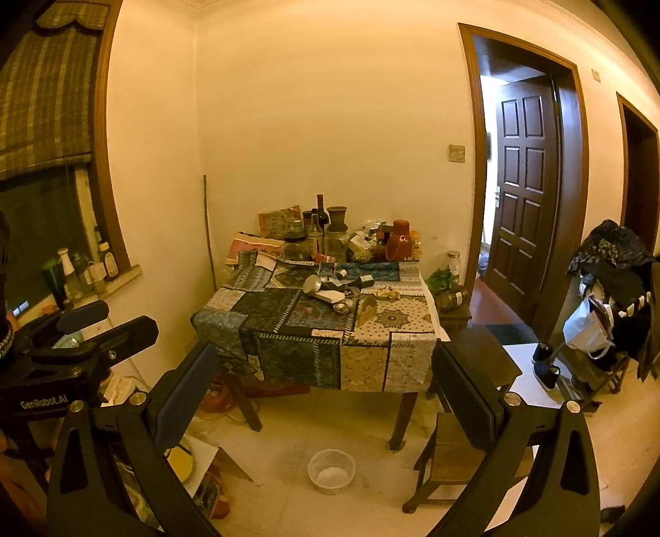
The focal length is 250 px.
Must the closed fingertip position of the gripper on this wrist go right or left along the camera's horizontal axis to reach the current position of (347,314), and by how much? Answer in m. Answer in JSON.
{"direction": "right", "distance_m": 0.073}

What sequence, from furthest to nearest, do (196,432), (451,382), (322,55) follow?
(196,432), (322,55), (451,382)

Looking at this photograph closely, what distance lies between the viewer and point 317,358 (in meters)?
0.694

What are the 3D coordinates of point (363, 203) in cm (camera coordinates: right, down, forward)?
(21.0, -35.1, 123.8)

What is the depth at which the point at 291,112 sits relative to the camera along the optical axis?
3.606 feet

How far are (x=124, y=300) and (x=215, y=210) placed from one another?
773mm

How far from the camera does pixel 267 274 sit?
1.001 m

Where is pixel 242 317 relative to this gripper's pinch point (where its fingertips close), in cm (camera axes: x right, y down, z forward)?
(-25.2, 10.2, 63.6)

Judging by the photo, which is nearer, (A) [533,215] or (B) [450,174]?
(B) [450,174]

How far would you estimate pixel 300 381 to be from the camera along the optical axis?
2.475ft

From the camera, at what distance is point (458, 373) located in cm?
8.5

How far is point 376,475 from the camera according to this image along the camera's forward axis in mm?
828

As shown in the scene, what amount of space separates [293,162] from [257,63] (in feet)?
2.079

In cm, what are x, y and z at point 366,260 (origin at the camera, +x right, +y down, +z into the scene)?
(18.7, -5.1, 104.5)

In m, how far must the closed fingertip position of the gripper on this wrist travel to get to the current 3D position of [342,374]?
0.632

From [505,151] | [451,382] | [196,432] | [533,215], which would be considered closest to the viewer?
[451,382]

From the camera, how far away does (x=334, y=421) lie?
1118mm

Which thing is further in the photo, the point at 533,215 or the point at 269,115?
the point at 533,215

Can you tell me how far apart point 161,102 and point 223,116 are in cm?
38.4

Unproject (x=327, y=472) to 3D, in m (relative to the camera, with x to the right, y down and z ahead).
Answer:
(0.023, 0.853, 0.843)

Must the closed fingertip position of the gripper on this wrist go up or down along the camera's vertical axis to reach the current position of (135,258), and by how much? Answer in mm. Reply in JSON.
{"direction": "up", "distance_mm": 102}

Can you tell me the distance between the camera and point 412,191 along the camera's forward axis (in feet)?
3.802

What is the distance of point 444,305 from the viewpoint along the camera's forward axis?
1.125 meters

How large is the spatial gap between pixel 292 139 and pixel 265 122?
0.184m

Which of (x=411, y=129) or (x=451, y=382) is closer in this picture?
(x=451, y=382)

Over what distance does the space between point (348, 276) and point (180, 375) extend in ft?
2.953

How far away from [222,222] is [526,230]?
2.227 metres
